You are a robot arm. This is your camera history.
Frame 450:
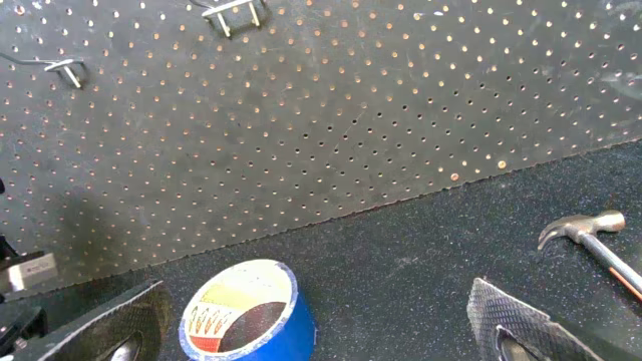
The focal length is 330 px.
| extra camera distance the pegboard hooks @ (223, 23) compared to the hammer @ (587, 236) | 42 mm |
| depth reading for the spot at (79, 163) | 351 mm |
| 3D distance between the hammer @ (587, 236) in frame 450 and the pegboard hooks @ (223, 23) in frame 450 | 343 mm |
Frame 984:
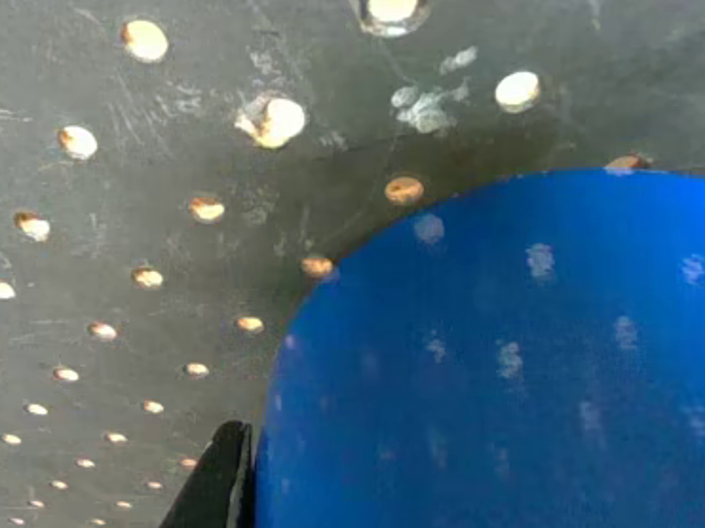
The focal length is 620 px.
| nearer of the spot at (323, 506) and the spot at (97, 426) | the spot at (323, 506) |
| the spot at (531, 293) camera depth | 64 mm |
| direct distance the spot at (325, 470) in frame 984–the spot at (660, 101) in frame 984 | 53 mm |
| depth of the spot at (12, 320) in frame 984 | 101 mm |
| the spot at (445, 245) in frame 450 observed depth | 295 mm |
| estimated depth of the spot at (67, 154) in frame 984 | 74 mm |
